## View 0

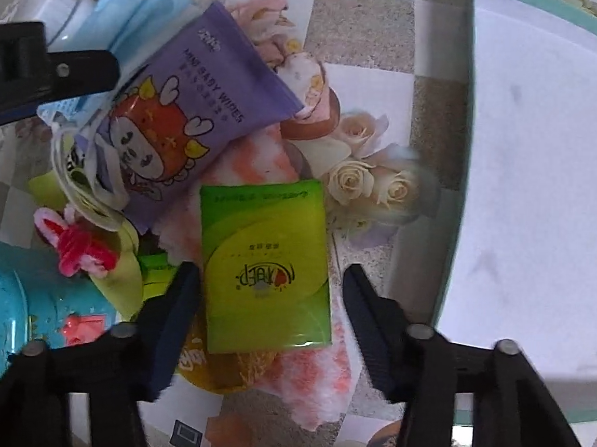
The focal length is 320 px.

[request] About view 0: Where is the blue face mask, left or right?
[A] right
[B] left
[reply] B
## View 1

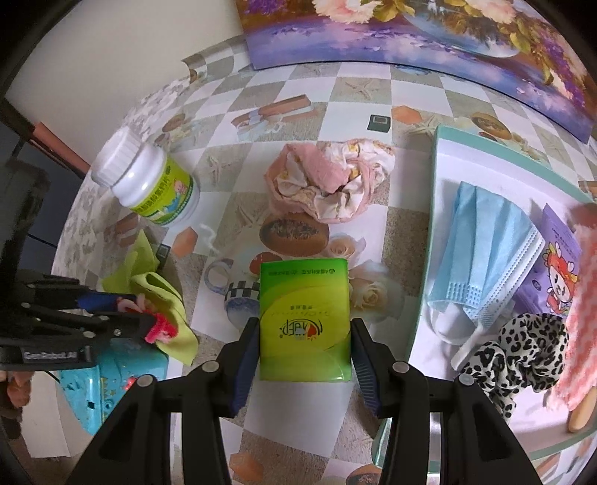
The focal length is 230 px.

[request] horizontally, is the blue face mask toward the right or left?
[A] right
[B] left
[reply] A
